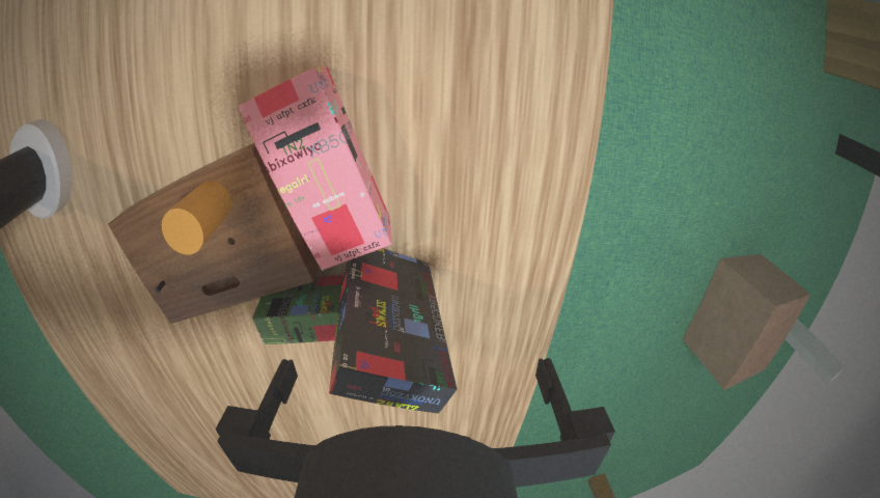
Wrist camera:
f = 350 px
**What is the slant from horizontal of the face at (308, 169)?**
0°

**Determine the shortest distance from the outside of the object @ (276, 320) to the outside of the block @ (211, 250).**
5 millimetres

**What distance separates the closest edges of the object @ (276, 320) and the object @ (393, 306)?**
10 millimetres

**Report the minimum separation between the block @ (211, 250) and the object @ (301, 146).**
7 millimetres

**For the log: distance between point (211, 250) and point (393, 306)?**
136 millimetres

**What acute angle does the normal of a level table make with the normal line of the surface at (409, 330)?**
90°

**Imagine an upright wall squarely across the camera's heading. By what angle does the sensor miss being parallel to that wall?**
59°

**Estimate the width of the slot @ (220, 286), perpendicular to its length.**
10 millimetres

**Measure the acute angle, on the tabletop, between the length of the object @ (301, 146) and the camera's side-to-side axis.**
72°

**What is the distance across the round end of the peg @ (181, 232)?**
28 millimetres

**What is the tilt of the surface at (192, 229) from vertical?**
90°

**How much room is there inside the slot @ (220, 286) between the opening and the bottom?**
7 millimetres

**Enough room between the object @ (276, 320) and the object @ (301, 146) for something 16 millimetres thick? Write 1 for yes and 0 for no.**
1

